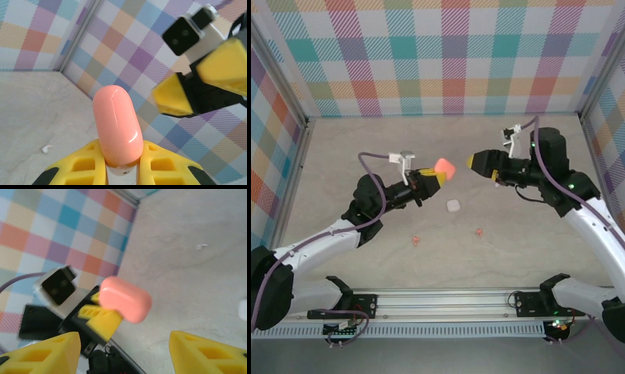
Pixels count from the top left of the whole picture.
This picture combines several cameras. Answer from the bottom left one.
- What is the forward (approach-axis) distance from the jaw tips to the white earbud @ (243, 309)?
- Only counting the approach direction, the white earbud @ (243, 309) is forward of the fingertip plane by 19.2cm.
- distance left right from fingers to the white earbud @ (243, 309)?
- The left-right offset of the white earbud @ (243, 309) with respect to the end effector is 25.4cm to the right.
